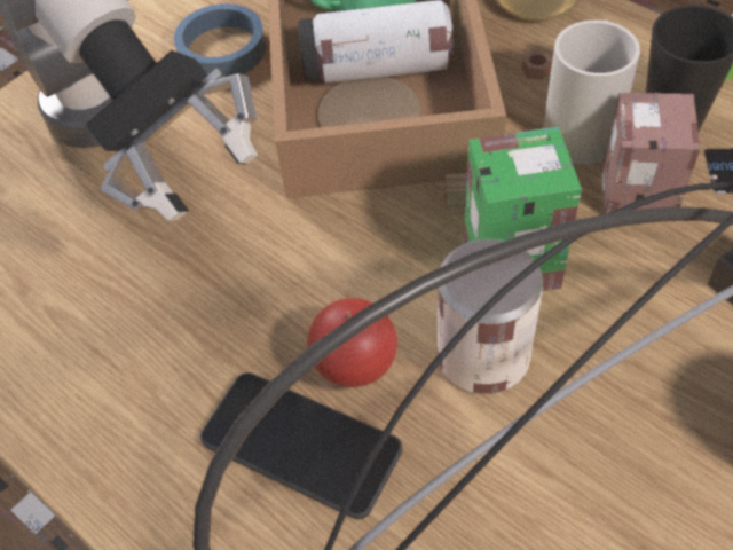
Looking at this photo, what's the depth of the phone located at [306, 446]? Roughly is fine.

0.70 metres.

Estimate the distance from the camera to the cup located at [693, 42]. Roughly is fine.

It's 0.85 metres away.

the depth at the box located at [649, 149]? Roughly is fine.

Looks like 0.75 metres.

From where the camera sits, does the spot at pixel [671, 0] lie nearer than the spot at pixel [680, 430]? Return a boolean.

false

If you stretched a string from the phone located at [306, 446] straight to the cup located at [693, 42], how long would it be? Roughly is fine.

Roughly 0.50 metres.

Say which is nearer to the lens: the spot at pixel [359, 275] or the can located at [499, 332].

Should be the can located at [499, 332].

Which is the closer of the two, the spot at pixel [195, 87] or the spot at pixel [30, 86]?

The spot at pixel [195, 87] is in front.

